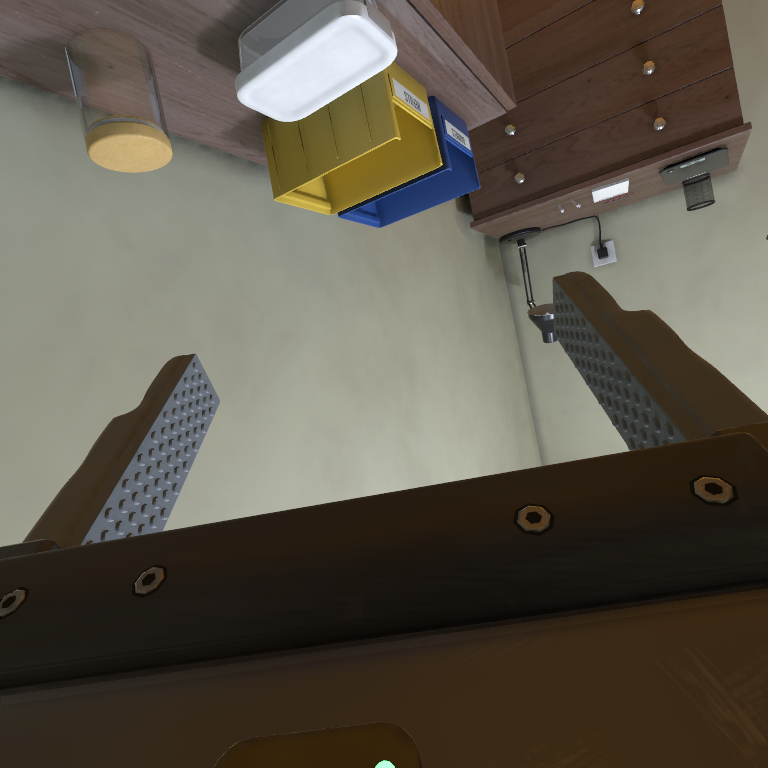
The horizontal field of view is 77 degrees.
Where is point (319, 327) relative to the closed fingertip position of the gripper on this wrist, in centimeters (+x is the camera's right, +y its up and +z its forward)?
(-13.0, 10.4, 84.2)

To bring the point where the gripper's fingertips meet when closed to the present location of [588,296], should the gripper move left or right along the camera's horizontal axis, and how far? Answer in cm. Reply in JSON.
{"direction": "right", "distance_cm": 5.6}

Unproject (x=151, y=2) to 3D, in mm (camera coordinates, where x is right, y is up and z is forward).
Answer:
(-243, 399, 503)

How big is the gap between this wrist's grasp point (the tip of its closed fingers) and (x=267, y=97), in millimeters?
577

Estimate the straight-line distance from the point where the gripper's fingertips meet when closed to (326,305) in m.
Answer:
0.894

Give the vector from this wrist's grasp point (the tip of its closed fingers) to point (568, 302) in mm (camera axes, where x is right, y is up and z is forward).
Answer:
(53, 9, -22)

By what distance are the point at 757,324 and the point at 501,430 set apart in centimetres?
95.0

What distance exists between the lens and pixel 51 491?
1.800 feet

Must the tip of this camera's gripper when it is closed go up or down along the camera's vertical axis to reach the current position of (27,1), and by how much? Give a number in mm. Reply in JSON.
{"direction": "up", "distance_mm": 363}

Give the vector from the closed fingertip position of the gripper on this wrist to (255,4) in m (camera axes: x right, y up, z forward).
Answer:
(-0.139, 0.407, 0.381)

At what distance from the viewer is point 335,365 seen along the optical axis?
1.019 metres

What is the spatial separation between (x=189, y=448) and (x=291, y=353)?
0.789 meters

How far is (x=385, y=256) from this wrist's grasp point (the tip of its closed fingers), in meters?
1.160

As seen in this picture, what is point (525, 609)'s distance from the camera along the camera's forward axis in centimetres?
5.1

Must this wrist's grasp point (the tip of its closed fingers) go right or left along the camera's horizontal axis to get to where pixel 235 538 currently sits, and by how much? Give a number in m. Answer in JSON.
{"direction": "left", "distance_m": 0.017}

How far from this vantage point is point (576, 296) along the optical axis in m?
0.127

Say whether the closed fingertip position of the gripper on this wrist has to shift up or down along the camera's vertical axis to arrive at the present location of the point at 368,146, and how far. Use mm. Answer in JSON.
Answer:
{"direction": "up", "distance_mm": 315}

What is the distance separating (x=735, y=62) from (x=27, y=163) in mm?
2078

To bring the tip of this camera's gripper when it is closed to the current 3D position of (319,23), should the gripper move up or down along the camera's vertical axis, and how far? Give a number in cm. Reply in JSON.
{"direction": "up", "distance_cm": 35.8}

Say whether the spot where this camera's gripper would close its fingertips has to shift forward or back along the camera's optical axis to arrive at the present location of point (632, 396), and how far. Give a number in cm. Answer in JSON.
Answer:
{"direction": "back", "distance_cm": 5.5}
